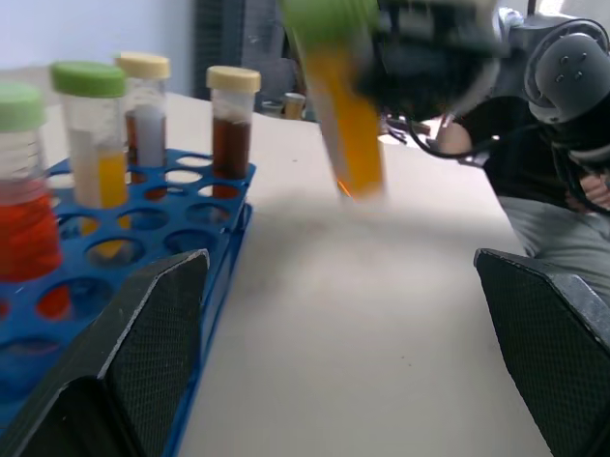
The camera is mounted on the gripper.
Find the depth of pixel (162,404). Give it in millimetres.
I'd say 71 mm.
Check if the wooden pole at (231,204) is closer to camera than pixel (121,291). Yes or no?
I'd need a view that shows the wooden pole, and this one doesn't.
From where this photo was taken, how far away is the blue rack at (113,258), in millimetres?
192 mm.
